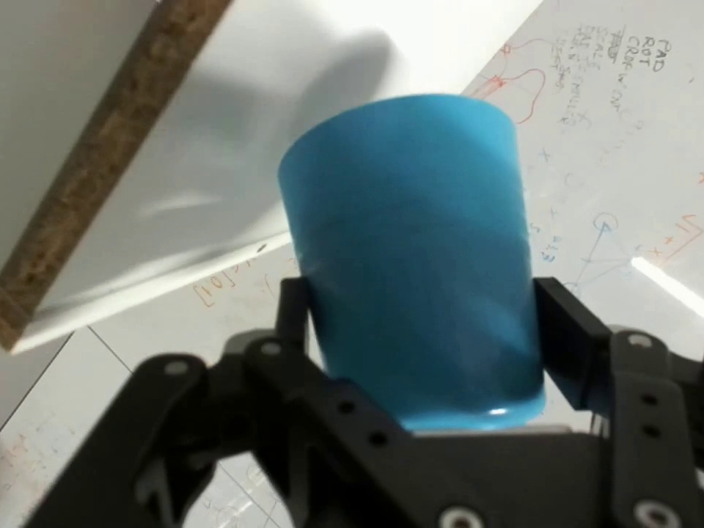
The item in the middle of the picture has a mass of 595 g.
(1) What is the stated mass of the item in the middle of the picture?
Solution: 595 g
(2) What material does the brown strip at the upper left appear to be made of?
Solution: Particle board
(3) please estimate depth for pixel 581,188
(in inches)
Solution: About 42.9 in.
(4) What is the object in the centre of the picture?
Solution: The object in the centre is a blue cup.
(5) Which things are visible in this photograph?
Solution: Blue cup, black gripper, white panel, white surface with writing
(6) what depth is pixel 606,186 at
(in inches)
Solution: About 42.4 in.
